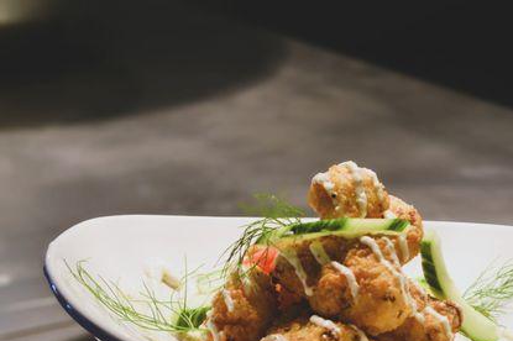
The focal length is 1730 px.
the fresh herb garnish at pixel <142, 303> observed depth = 785 mm.
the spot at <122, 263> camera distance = 811 mm.
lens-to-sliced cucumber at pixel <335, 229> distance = 718 mm.
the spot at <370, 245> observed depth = 716 mm.
